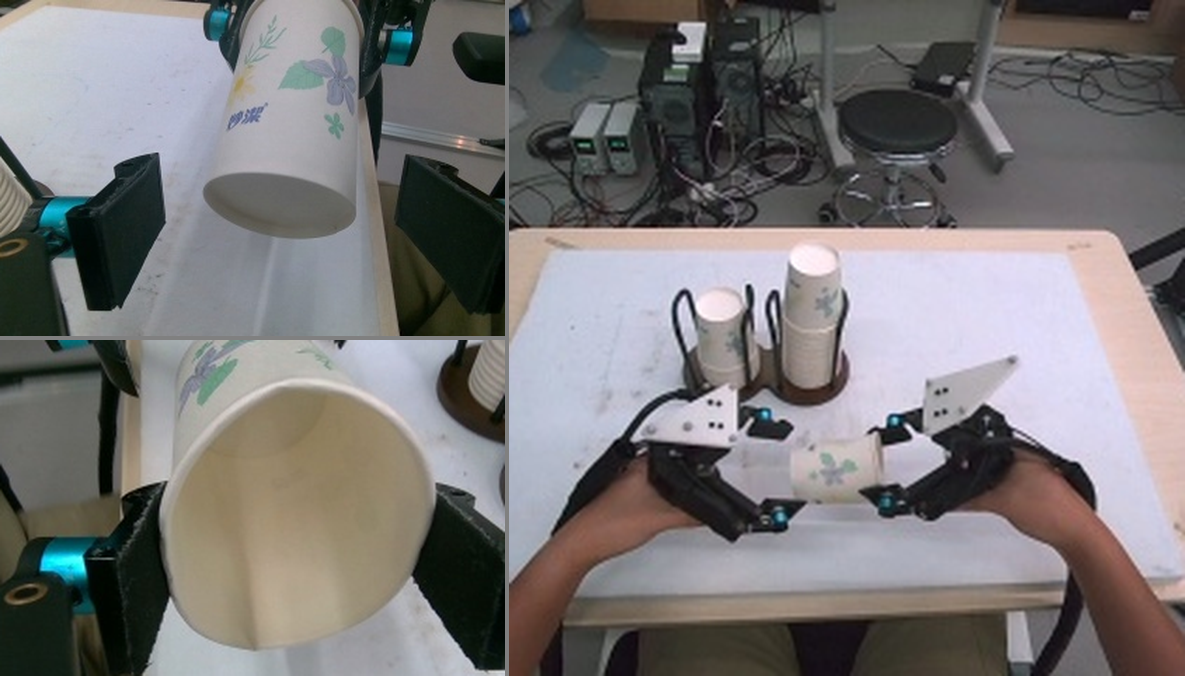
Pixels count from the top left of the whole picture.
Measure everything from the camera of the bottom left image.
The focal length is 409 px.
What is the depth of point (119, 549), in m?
0.071
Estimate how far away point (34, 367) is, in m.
1.622
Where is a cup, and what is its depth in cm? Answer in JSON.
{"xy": [295, 497], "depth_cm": 13.0}
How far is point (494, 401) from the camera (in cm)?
27.1
